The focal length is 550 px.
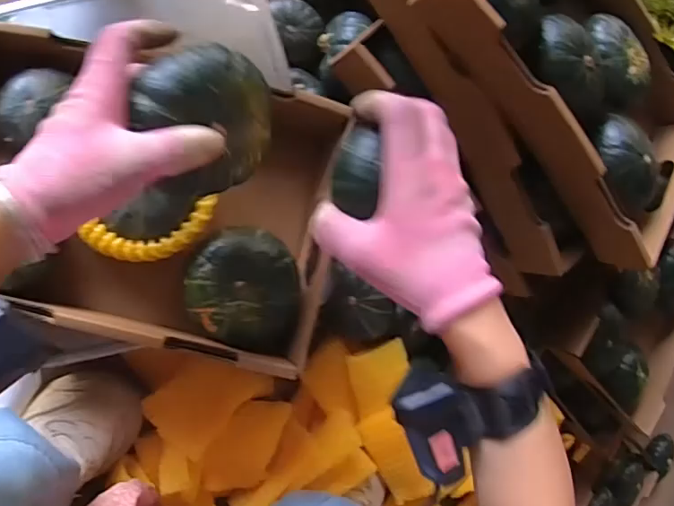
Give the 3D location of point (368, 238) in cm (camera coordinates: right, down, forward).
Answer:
(1.8, -0.9, 31.2)

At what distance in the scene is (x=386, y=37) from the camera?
49.4 cm

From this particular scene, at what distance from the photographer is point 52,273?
40.5 centimetres

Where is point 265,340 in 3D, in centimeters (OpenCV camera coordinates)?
(-5.5, 6.8, 42.4)

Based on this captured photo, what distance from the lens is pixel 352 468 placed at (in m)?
0.576

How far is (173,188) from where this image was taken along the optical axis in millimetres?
324

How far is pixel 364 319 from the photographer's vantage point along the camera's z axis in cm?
58.7

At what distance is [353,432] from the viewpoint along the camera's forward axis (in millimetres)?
566

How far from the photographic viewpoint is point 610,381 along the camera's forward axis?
0.601 meters

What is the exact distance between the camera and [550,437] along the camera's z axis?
1.056ft

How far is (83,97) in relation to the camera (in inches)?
10.24
